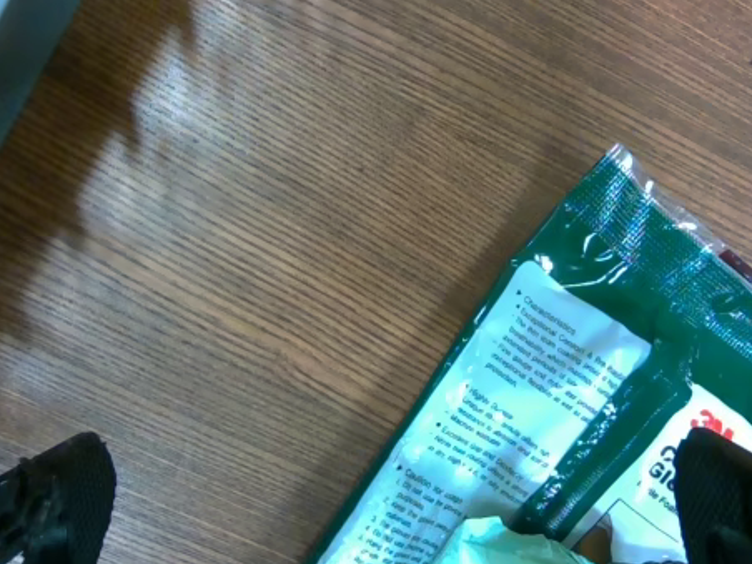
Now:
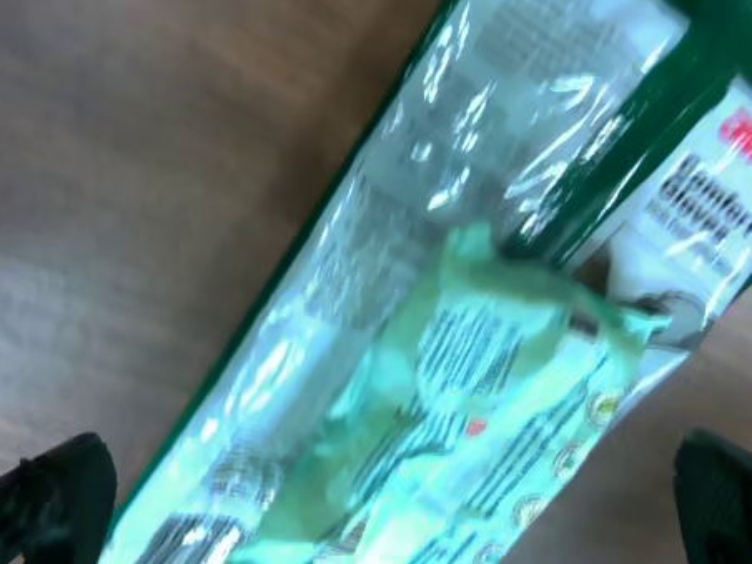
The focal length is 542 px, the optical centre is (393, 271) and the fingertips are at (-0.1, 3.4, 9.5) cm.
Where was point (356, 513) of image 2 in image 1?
out of view
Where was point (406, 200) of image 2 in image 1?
[434, 479]
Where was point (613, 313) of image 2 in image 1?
out of view
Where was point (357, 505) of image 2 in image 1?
out of view
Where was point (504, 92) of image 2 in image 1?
[509, 399]
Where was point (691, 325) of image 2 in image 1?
out of view
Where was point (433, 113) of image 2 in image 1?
[454, 415]
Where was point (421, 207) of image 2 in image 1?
[447, 483]
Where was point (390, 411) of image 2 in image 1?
out of view
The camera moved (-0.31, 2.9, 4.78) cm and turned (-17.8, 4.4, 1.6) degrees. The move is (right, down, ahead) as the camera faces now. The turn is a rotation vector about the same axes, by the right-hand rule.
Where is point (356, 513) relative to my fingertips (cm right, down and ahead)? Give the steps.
In image 1: out of view, so can't triangulate
Estimated depth ≈ 15.1 cm
Right of the camera = (x − centre x) × depth ÷ focal length = (356 − 393) × 15.1 ÷ 542 = -1.0 cm
Down from the camera = (y − centre y) × depth ÷ focal length = (513 − 271) × 15.1 ÷ 542 = 6.7 cm
Offset = (right, down, depth) − fingertips = (-1.0, 6.7, 15.1) − (-0.1, 3.4, 9.5) = (-0.9, 3.3, 5.6) cm
Would the fingertips close on that exact spot? no
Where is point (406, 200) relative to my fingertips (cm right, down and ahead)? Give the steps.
In image 1: (434, 479)
Lens distortion: small
Without the rotation = (434, 479) rotated by (17.8, -4.4, -1.6) degrees = (394, 300)
Parallax in y = 300 − 200 = 100 px
Pixels from centre = 300 − 271 = 29 px
Depth = (focal length × move down − pixels from centre × move ahead) ÷ parallax = (542 × 2.9 − 29 × 4.78) ÷ 100 = (1571.8 − 138.62) ÷ 100 = 1433.18 ÷ 100 = 14.3 cm
Right of the camera = (x − centre x) × depth ÷ focal length = (406 − 393) × 14.3 ÷ 542 = 0.3 cm
Down from the camera = (y − centre y) × depth ÷ focal length = (200 − 271) × 14.3 ÷ 542 = -1.9 cm
Offset = (right, down, depth) − fingertips = (0.3, -1.9, 14.3) − (-0.1, 3.4, 9.5) = (0.4, -5.3, 4.8) cm
Would the fingertips close on that exact spot? no
